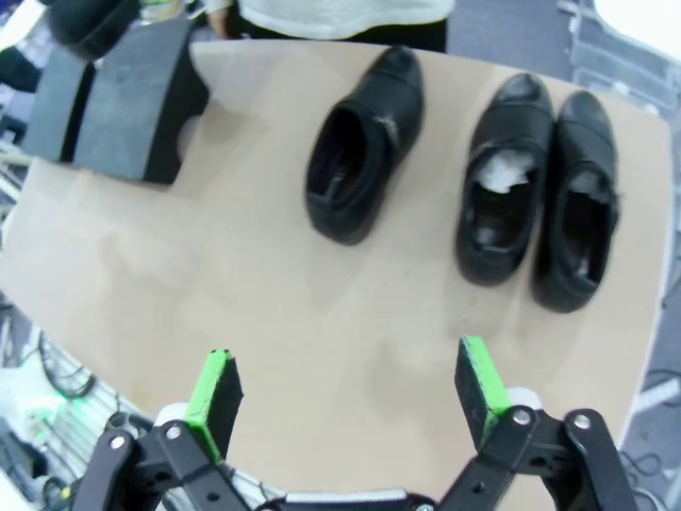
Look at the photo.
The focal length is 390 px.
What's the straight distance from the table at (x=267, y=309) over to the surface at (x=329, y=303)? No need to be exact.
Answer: 8 centimeters.
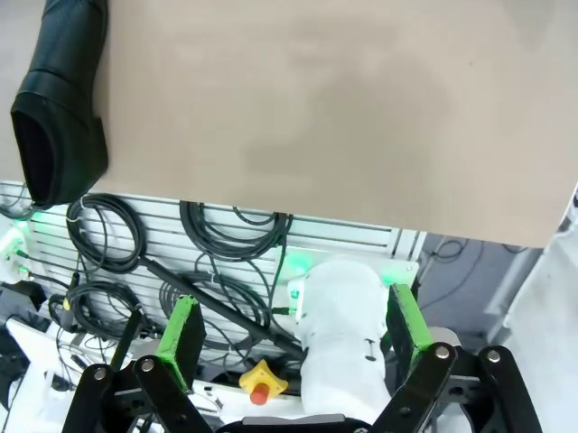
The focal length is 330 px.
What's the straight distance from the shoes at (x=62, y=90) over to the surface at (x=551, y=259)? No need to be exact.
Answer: 172 centimeters.
